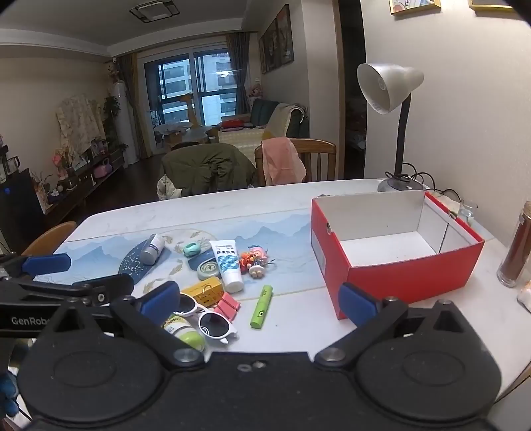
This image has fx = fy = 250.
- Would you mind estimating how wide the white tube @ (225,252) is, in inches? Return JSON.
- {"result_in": 1.4}
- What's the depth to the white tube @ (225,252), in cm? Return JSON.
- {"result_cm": 46.0}
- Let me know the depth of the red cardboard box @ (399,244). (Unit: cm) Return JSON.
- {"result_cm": 48.4}
